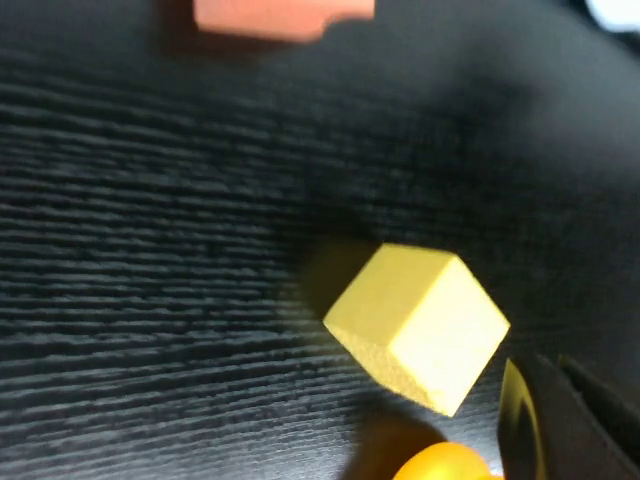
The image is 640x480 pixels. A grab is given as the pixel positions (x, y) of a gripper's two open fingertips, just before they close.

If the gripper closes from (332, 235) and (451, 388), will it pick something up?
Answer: Yes

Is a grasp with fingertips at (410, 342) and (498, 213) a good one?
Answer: No

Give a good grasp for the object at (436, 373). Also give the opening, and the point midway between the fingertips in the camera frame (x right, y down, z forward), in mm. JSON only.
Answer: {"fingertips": [[341, 399], [431, 244]], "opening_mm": 64, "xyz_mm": [25, 24, 208]}

